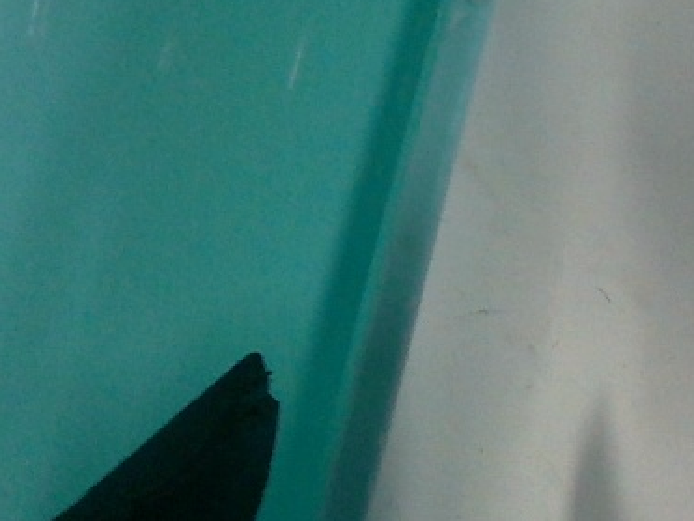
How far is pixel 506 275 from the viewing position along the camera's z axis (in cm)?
15.7

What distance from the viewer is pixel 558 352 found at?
0.153 metres

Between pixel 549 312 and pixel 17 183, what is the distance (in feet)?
0.377

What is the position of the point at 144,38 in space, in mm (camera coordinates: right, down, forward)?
(-45, -50, 173)

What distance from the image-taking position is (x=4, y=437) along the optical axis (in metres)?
0.159

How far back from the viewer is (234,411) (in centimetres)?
9.0

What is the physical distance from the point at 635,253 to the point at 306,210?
7.2 cm

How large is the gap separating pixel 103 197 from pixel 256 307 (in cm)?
4.0

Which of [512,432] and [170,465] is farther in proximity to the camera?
[512,432]

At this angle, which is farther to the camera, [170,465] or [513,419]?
[513,419]

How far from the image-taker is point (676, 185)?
0.522 ft

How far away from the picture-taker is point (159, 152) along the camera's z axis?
0.550ft

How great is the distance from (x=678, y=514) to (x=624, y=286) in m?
0.047

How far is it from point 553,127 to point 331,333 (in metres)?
0.067

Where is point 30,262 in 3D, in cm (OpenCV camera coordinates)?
(-6.4, 0.0, 16.5)

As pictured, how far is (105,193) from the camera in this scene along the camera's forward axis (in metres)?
0.167

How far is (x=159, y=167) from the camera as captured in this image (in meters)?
0.167

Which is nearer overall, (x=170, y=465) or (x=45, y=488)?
(x=170, y=465)

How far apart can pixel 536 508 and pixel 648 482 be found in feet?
0.077

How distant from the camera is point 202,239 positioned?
16.3 cm

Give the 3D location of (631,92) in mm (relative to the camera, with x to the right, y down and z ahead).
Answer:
(65, -39, 164)
